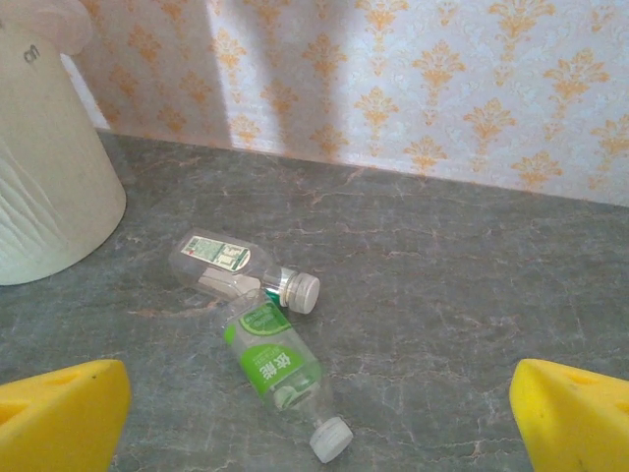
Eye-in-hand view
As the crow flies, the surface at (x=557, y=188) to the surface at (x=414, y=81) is 23.9 centimetres.
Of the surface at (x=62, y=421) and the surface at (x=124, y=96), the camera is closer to the surface at (x=62, y=421).
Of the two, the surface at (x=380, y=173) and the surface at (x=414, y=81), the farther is the surface at (x=380, y=173).
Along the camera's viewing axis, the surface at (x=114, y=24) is 56.0 centimetres out.
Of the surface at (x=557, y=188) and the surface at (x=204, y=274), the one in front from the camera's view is the surface at (x=204, y=274).
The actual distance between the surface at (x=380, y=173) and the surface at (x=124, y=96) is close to 45.9 centimetres.
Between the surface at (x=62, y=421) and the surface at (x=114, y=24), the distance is 64.7 centimetres.
